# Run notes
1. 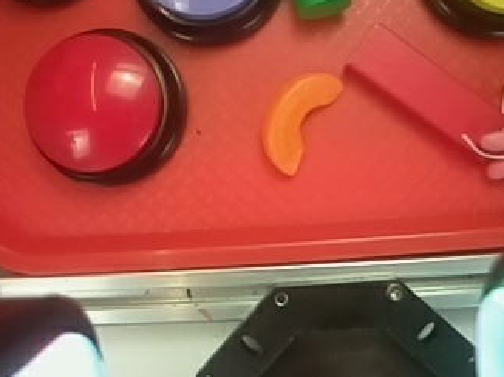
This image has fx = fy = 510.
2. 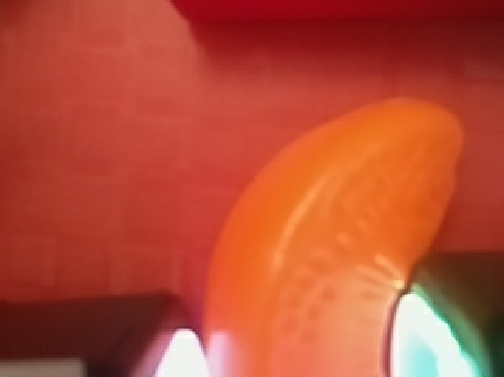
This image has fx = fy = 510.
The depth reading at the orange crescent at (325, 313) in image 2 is 5.9 centimeters.
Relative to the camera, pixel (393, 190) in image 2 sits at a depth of 5.9 centimeters.
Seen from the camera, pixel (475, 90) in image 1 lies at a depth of 28.0 centimeters.
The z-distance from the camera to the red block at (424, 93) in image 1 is 26.8 centimeters.
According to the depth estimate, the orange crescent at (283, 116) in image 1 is 27.4 centimeters from the camera.
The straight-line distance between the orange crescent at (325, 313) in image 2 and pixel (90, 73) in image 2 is 4.1 centimeters.
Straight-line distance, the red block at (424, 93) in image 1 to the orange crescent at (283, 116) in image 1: 7.8 centimeters.
